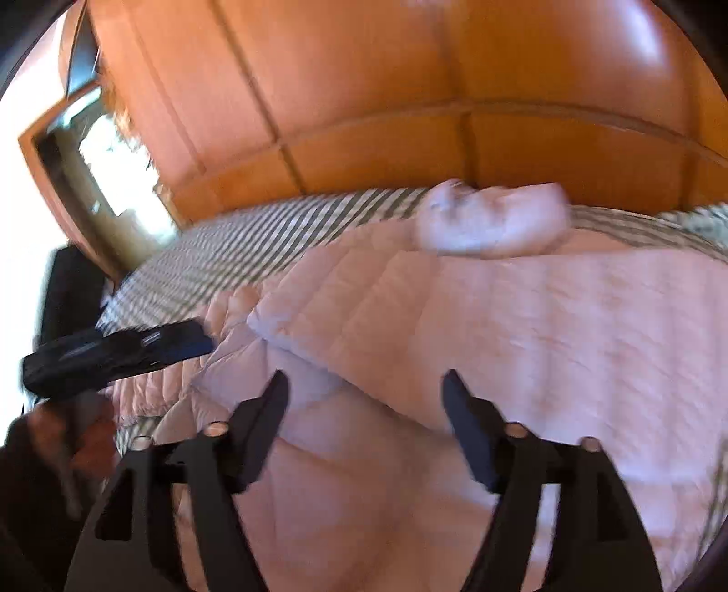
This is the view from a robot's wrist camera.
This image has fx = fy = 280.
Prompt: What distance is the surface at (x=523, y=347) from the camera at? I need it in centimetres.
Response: About 13.5 cm

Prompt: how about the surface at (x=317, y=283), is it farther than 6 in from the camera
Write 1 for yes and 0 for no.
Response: 1

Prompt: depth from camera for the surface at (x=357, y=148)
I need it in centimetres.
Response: About 49.7 cm

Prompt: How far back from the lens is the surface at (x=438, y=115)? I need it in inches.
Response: About 14.7 in

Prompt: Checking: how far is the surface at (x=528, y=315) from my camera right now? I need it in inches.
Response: About 5.7 in

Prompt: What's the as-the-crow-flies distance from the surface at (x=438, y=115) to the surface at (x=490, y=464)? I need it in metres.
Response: About 0.487 m

